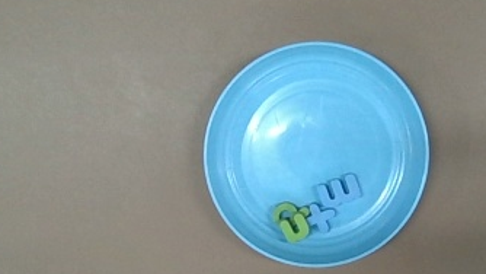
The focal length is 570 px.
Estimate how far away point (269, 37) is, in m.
0.509
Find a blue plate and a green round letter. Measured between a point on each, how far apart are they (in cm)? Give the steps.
Blue plate: pixel (253, 108), depth ≈ 51.4 cm
Green round letter: pixel (291, 220), depth ≈ 52.6 cm
Offset across the image ≈ 10.8 cm
Depth offset = 52.6 - 51.4 = 1.2 cm
Straight-line distance = √(offset across the image² + depth offset²) = √(10.8² + 1.2²) = 10.9 cm
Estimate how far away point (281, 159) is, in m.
0.524
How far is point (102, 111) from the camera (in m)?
0.526
